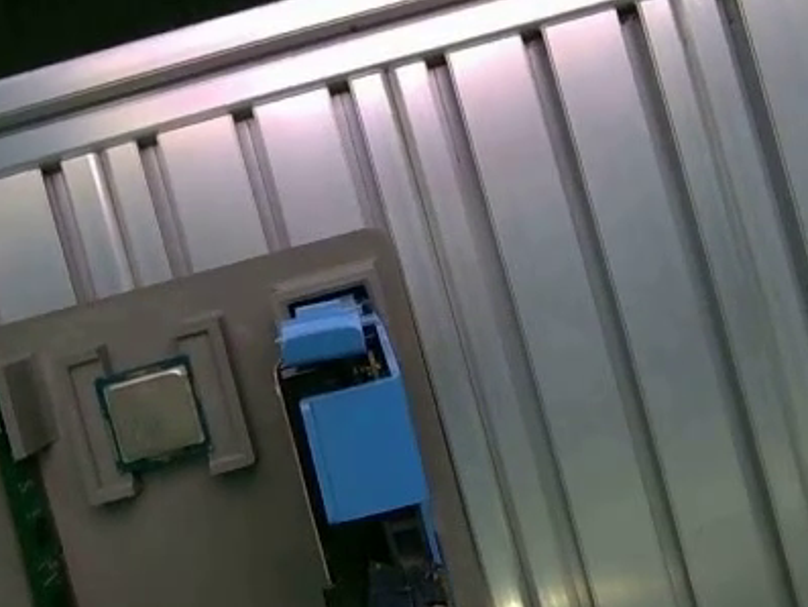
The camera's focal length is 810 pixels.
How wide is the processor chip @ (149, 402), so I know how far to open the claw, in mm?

32 mm.

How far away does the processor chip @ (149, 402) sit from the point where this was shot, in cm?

29.8 cm.

